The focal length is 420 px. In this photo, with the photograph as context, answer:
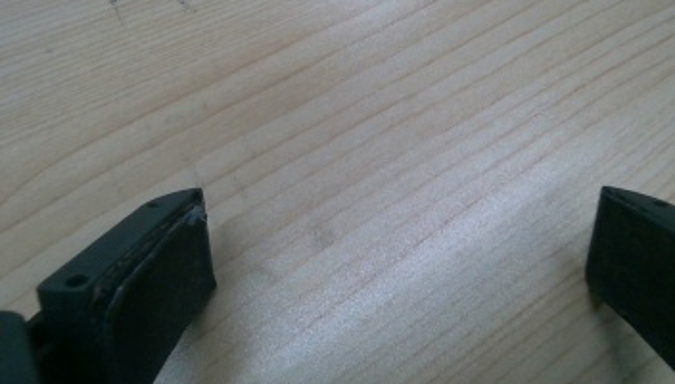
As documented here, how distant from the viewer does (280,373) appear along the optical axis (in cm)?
10.9

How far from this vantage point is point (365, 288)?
11.7cm

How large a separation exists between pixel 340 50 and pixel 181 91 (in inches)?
2.19

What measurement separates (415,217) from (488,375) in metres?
0.046

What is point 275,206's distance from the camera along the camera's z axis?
126mm

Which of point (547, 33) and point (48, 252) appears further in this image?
point (547, 33)

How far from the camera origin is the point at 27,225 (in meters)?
0.125

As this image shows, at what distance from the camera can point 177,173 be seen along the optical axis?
5.13 inches

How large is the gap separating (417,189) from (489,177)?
2.3 cm

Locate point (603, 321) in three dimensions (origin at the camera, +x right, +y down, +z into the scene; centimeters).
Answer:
(6.7, 3.3, 10.3)

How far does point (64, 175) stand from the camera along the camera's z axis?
130 mm

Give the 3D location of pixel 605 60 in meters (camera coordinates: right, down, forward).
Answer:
(0.096, -0.047, 0.144)

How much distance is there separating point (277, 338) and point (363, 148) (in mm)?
62

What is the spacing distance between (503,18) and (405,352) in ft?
0.406

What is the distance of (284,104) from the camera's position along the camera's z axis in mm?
136

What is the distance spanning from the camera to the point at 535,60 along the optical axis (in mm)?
144

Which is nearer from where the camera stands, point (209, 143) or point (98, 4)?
point (209, 143)

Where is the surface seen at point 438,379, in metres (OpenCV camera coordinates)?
(0.026, 0.049, 0.108)

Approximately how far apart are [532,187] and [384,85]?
5.8 centimetres

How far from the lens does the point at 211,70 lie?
14.1cm

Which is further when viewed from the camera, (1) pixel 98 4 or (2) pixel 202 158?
(1) pixel 98 4
